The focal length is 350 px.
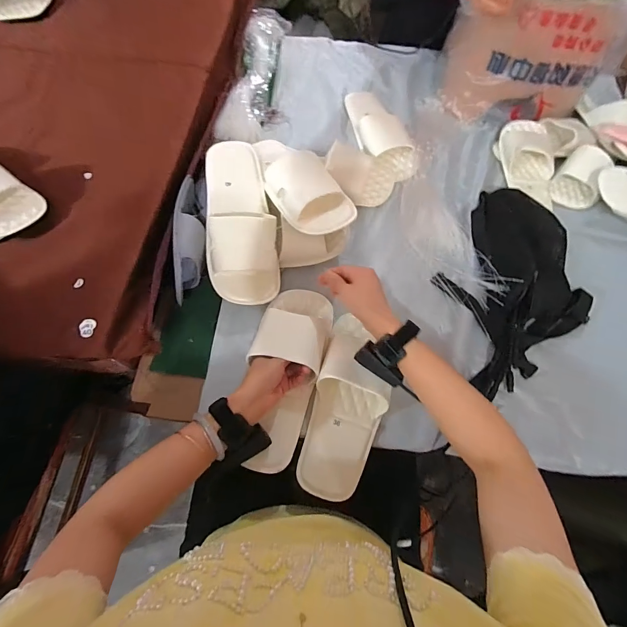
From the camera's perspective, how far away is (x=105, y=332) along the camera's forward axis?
46.8 centimetres

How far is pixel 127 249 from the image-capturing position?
563 millimetres

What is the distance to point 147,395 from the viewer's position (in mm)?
529

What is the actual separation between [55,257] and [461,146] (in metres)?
0.792

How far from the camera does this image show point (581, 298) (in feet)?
1.890

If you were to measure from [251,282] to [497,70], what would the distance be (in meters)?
0.657

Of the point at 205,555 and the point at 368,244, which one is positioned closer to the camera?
the point at 205,555

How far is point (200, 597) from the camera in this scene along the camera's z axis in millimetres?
247

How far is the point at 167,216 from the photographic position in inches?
21.53

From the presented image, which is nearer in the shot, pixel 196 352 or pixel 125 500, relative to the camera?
pixel 125 500

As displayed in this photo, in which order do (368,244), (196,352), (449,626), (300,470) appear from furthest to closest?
(368,244) > (196,352) > (300,470) > (449,626)

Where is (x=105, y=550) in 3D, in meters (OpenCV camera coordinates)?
(-0.204, 0.231, 0.338)

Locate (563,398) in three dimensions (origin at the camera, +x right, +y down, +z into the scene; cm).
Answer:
(39.4, 13.4, 54.4)

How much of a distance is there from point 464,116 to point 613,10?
10.59 inches

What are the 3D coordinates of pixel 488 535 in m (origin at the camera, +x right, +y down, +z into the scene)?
(0.165, 0.209, 0.325)

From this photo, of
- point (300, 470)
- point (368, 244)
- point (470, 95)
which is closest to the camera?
point (300, 470)

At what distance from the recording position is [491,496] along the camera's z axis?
0.352m

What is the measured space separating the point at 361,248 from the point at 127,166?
0.435m

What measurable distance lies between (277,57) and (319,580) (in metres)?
1.014

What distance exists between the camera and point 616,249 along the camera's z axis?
2.130ft

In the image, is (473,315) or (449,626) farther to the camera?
(473,315)

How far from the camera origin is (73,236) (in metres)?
0.518

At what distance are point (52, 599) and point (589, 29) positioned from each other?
107.0cm
